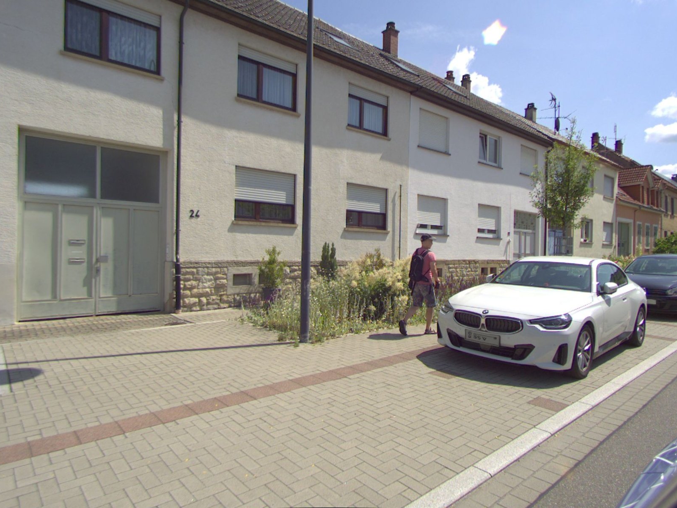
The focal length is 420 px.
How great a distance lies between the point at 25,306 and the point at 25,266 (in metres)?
0.71

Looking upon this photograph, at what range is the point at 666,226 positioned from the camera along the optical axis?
3481 centimetres

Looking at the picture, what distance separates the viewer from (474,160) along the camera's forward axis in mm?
16713

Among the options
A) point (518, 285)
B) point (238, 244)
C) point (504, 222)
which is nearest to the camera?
point (518, 285)

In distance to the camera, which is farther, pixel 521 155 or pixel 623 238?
pixel 623 238

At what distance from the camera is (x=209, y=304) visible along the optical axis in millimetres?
9693

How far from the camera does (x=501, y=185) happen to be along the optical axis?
59.1 feet

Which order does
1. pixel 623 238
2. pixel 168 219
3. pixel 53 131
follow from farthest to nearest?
pixel 623 238
pixel 168 219
pixel 53 131

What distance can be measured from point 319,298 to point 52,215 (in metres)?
5.36

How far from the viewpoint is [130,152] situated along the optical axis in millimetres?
8857

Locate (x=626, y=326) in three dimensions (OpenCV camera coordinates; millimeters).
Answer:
(4221, 1027, 6264)

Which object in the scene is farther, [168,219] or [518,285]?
[168,219]

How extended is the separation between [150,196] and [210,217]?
1.34 m

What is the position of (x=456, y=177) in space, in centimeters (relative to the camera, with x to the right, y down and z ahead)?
(445, -277, 1594)

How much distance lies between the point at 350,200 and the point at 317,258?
212 centimetres

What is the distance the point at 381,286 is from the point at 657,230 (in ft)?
114

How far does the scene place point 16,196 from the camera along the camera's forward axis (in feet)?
24.2

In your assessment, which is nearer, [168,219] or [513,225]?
[168,219]

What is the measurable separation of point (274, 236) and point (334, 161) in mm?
2915

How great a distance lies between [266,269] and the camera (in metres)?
10.2

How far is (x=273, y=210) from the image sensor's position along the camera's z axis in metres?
11.4

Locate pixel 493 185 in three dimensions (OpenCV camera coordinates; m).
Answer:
(6.44, -2.75, 17.62)

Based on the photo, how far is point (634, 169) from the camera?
31.7 meters
